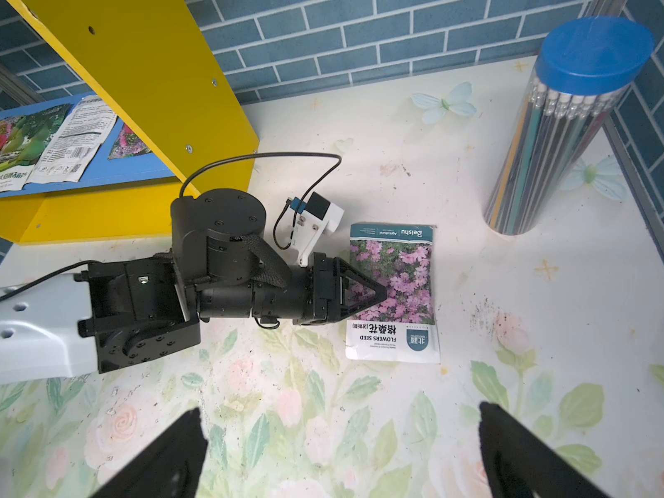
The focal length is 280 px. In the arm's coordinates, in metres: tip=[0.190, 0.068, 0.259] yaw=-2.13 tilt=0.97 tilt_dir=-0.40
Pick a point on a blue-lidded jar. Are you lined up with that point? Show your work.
Blue-lidded jar: at (594, 56)
Where the gripper would land if lowered vertically: (386, 417)
Gap right in the image ≈ 0.183 m
Gap up in the image ≈ 0.222 m
Image right, in the arm's axes = (cos(yaw), sin(yaw)) = (cos(-2.13), sin(-2.13)) = (-0.531, -0.848)
Image up, in the arm's axes = (-sin(yaw), cos(yaw)) = (0.848, -0.531)
Move = gap right * image right + gap up * image up = 0.183 * (-0.531, -0.848) + 0.222 * (0.848, -0.531) = (0.091, -0.273) m
New position = tip + move = (0.190, 0.068) + (0.091, -0.273) = (0.281, -0.205) m
Length of the move = sqrt(0.091^2 + (-0.273)^2) = 0.288 m
Lined up (within 0.02 m)? 0.288 >= 0.02, so no
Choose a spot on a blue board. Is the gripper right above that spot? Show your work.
Blue board: at (137, 168)
Where the gripper would land if lowered vertically: (386, 417)
Gap right in the image ≈ -0.299 m
Gap up in the image ≈ 0.273 m
Image right, in the arm's axes = (cos(yaw), sin(yaw)) = (cos(-2.13), sin(-2.13)) = (-0.531, -0.848)
Image up, in the arm's axes = (-sin(yaw), cos(yaw)) = (0.848, -0.531)
Move = gap right * image right + gap up * image up = -0.299 * (-0.531, -0.848) + 0.273 * (0.848, -0.531) = (0.390, 0.109) m
New position = tip + move = (0.190, 0.068) + (0.390, 0.109) = (0.580, 0.177) m
Length of the move = sqrt(0.390^2 + 0.109^2) = 0.405 m
Lined up (within 0.02 m)? 0.405 >= 0.02, so no
